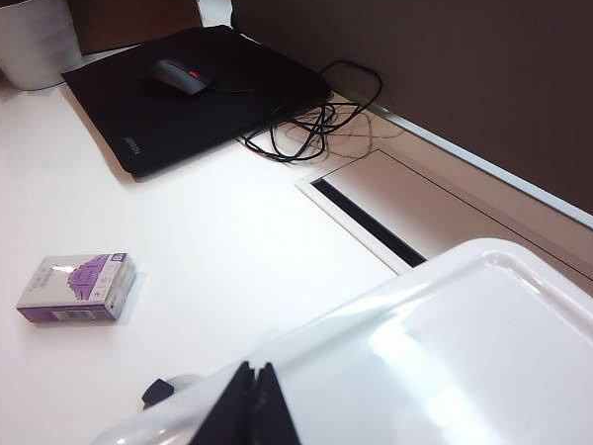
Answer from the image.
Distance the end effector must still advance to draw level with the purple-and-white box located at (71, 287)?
Still 205 millimeters.
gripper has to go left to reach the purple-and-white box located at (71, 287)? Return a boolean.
true
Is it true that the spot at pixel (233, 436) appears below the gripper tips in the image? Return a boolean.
True.
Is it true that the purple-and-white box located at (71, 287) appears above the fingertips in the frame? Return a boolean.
True.
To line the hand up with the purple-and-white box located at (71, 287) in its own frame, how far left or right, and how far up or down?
Go 176 millimeters to the left and 159 millimeters down.
